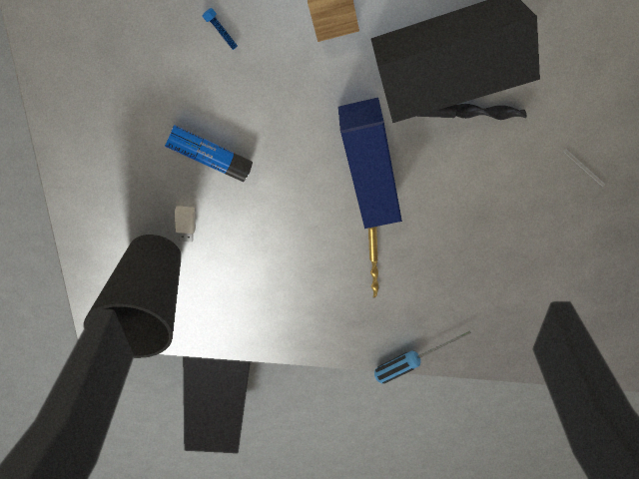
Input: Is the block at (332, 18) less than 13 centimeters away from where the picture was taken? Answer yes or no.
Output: no
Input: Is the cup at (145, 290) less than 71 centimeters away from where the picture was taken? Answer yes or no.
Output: yes
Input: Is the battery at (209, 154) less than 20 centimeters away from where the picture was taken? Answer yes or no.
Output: no
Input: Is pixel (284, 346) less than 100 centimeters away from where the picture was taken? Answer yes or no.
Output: yes
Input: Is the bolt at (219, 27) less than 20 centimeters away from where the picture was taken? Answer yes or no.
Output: no
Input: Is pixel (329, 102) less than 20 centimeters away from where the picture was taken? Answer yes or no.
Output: no
